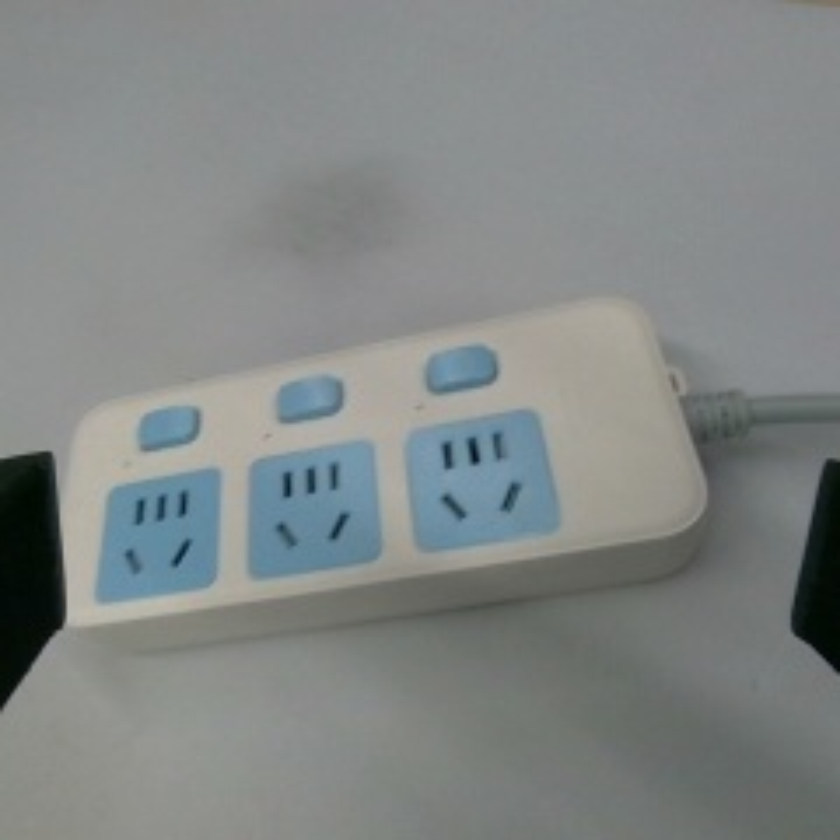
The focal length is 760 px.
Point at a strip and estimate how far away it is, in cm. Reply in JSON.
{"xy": [379, 488], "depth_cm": 19.0}
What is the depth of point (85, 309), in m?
0.298
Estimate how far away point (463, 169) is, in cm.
27.9
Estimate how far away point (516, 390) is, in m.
0.194
